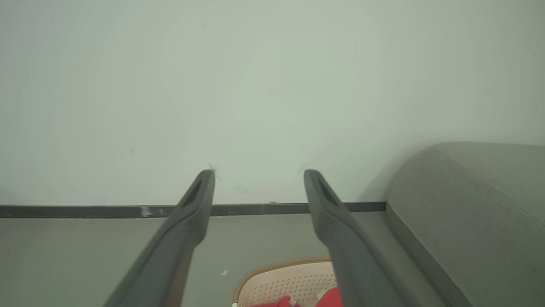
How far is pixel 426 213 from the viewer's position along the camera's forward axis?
598mm

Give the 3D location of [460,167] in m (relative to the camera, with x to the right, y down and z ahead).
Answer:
(0.441, 0.033, 0.541)

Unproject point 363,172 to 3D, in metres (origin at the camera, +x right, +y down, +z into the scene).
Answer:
(0.288, 0.061, 0.742)

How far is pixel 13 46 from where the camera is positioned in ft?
1.241

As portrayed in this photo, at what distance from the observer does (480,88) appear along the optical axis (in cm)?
62.8

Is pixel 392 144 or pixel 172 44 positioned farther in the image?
pixel 392 144

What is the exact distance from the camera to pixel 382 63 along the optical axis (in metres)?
0.541

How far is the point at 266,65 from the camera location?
0.497 m

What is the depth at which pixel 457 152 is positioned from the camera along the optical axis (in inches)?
22.58

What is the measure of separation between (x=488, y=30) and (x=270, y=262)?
31.73 inches

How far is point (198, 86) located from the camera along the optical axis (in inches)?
19.43

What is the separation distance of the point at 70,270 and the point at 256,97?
1.969ft

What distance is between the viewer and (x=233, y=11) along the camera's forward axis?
427mm

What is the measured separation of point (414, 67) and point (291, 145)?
361 mm

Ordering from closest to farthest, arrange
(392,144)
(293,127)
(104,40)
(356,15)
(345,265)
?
1. (345,265)
2. (104,40)
3. (356,15)
4. (293,127)
5. (392,144)

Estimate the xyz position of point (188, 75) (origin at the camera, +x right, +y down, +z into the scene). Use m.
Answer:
(-0.182, -0.168, 0.477)

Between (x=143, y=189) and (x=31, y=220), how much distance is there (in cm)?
33.3

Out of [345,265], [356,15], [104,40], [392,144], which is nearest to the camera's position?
[345,265]

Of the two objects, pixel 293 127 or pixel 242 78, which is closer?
pixel 242 78

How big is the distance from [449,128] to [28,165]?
116.2 cm

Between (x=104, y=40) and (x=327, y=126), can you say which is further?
(x=327, y=126)

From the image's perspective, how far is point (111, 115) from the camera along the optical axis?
49.2 centimetres

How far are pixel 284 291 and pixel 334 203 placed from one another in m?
0.490
